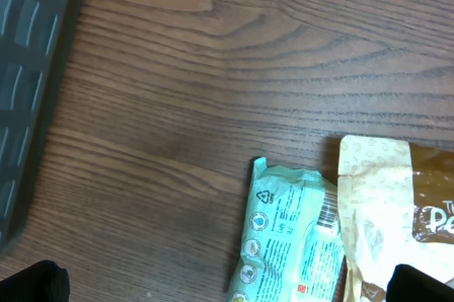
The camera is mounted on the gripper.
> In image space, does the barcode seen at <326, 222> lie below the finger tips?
no
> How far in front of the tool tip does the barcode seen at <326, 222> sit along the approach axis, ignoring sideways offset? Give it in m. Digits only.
0.115
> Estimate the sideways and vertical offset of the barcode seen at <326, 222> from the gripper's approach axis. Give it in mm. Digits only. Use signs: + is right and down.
(+72, +64)
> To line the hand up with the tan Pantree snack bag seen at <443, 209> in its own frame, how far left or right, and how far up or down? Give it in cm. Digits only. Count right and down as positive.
(+13.1, +3.7)
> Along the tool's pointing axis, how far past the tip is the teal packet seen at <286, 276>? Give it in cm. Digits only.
9.8
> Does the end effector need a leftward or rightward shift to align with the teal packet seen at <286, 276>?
right
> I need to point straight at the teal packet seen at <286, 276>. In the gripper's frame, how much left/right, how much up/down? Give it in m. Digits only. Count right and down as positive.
(+0.044, +0.097)
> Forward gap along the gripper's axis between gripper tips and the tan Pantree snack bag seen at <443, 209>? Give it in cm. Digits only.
9.1
